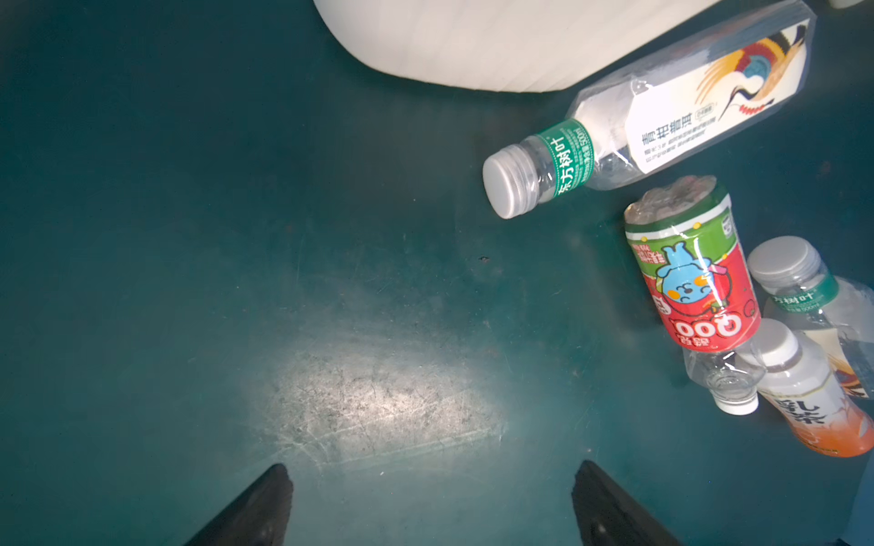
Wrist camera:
Operator: Next target the white cap seen at (511, 180): what gripper-frame move gets the fingertips there?
A. right by 0.05 meters, up by 0.06 meters, forward by 0.13 meters
B. left by 0.05 meters, down by 0.06 meters, forward by 0.13 meters
C. left by 0.05 meters, up by 0.06 meters, forward by 0.13 meters
D. right by 0.05 meters, down by 0.06 meters, forward by 0.13 meters
Robot: A. right by 0.05 meters, up by 0.06 meters, forward by 0.13 meters
